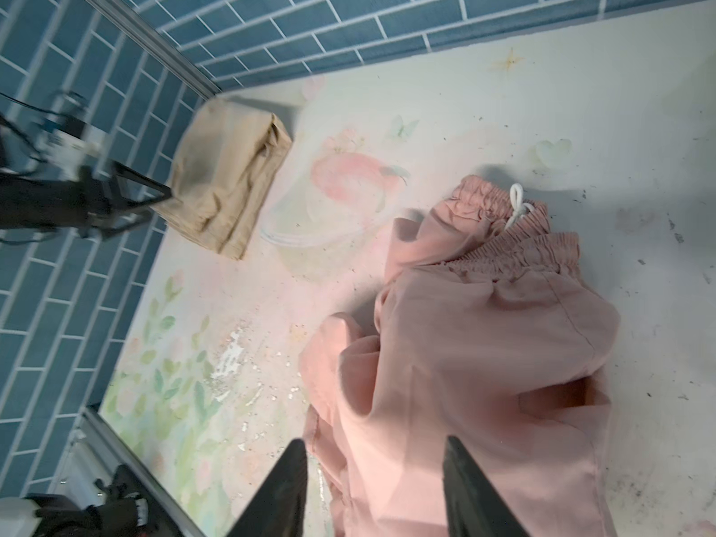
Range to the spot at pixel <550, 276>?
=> 228 millimetres
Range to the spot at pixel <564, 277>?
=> 230 millimetres
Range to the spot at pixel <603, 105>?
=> 312 millimetres
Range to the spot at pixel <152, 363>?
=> 591 millimetres
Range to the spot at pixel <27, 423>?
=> 599 millimetres
